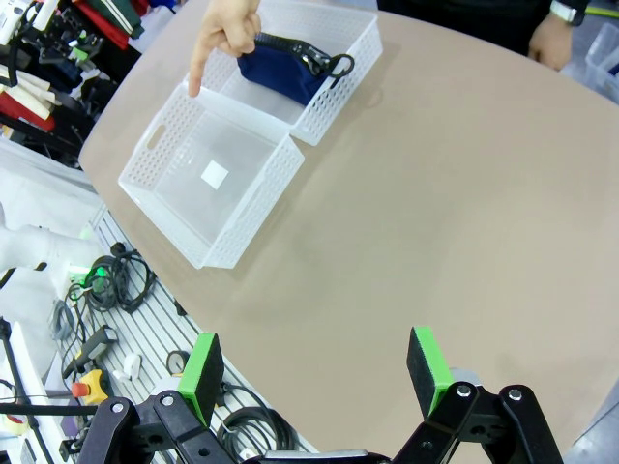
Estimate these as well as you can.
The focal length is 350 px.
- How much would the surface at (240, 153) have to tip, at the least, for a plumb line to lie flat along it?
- 89 degrees
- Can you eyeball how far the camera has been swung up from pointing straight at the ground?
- 29 degrees
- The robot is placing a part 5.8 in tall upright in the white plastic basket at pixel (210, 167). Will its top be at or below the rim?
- no
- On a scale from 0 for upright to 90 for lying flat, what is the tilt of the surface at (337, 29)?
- 10 degrees
